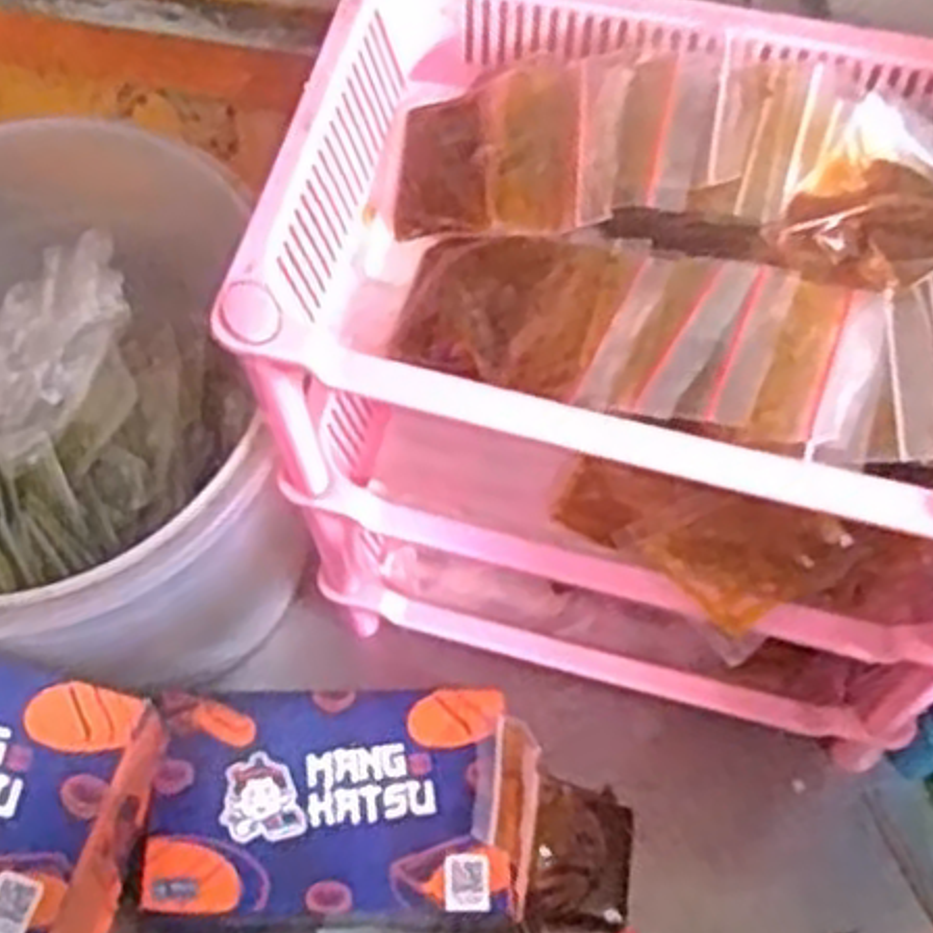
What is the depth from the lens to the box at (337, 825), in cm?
67.3
